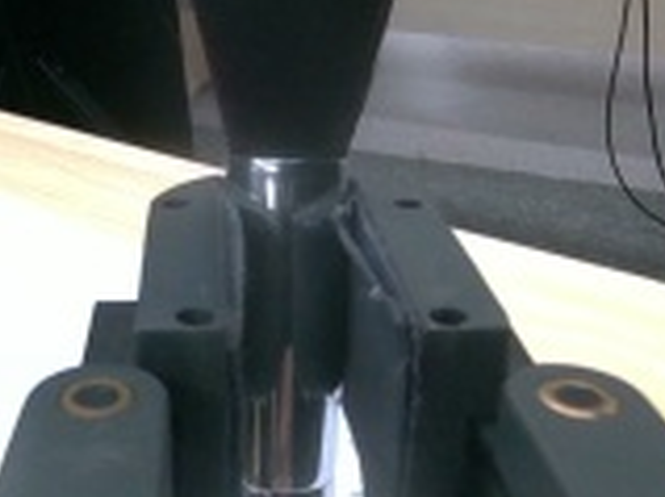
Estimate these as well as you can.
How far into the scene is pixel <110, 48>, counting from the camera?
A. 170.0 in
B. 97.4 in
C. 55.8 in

C.

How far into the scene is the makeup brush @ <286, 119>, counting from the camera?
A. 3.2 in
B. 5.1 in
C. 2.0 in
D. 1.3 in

A.

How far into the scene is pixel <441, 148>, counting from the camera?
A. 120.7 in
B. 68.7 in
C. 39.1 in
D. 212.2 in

B.

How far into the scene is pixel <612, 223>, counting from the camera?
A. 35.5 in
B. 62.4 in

B.

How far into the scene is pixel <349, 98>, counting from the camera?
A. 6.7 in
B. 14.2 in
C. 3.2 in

C.

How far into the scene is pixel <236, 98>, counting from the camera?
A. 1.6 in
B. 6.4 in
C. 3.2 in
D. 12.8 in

C.

